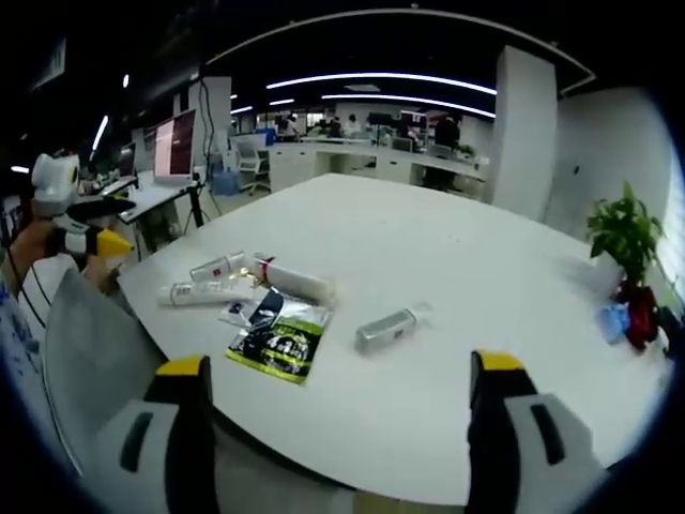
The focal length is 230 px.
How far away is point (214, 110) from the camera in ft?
11.069

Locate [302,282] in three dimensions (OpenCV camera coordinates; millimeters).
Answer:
(-62, 42, 361)

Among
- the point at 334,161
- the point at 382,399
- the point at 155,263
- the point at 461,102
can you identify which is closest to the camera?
the point at 382,399

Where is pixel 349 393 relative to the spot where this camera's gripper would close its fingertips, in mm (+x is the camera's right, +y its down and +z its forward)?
(-1, 102, 96)

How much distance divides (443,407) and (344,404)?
0.118 metres

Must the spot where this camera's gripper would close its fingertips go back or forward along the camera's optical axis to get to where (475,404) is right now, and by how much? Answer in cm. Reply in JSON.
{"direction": "back", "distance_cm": 6.3}

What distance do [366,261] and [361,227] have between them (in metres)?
0.167

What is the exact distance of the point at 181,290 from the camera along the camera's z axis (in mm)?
314

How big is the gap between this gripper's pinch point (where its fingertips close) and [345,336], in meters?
0.179

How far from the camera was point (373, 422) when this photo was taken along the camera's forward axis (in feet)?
0.627

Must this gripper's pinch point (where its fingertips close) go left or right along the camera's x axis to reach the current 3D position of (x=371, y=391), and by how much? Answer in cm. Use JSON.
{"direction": "right", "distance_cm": 2.5}

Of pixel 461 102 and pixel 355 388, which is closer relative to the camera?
pixel 355 388

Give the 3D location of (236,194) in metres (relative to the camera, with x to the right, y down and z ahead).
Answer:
(-1.660, -0.981, 3.219)

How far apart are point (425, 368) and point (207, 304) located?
0.353 metres

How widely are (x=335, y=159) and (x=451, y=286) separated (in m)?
2.971

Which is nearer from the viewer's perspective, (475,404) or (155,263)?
(475,404)

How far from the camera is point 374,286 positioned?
0.392m

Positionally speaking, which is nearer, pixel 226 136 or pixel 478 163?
pixel 226 136

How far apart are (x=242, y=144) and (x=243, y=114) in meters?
2.505

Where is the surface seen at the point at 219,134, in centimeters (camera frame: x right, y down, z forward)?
(-209.6, -211.9, 309.5)

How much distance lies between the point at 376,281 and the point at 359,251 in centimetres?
11.0

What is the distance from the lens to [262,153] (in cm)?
309.4

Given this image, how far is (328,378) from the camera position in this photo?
24.1 centimetres

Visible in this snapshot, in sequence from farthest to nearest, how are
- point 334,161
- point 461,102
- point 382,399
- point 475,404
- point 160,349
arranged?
point 461,102 > point 334,161 > point 160,349 > point 382,399 > point 475,404

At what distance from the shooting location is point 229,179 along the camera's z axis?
307.1 centimetres

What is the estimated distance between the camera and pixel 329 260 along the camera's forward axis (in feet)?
1.512

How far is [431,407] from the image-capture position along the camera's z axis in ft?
0.659
